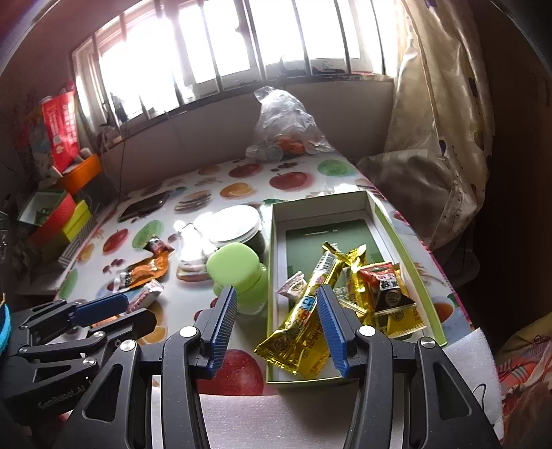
Operator: I need the actual distance from the surface at column 333, row 414 to the surface at column 353, row 82, not the on-screen one.
Robot: That's roughly 30.6 inches.
Operator: Based on this photo, what's the distance between the surface at column 248, row 170 and the surface at column 102, row 161?
Robot: I get 23.8 inches.
Operator: For this image, determine the depth of the surface at column 333, row 414.
Robot: Its depth is about 4.8 inches.
Operator: How far from the camera would you say the surface at column 102, row 161 is?
Robot: Looks like 22.7 inches.
Operator: Please compare the surface at column 409, row 347 and the surface at column 101, row 227 and say which is nearer to the camera.
Robot: The nearer one is the surface at column 409, row 347.
Operator: how much deeper in the frame is the surface at column 203, row 170 than the surface at column 248, row 170
Robot: The surface at column 203, row 170 is 3.4 inches farther back.
Operator: How far is the surface at column 353, row 82 from me, looking through this camera?
Robot: 20.5 inches or so.
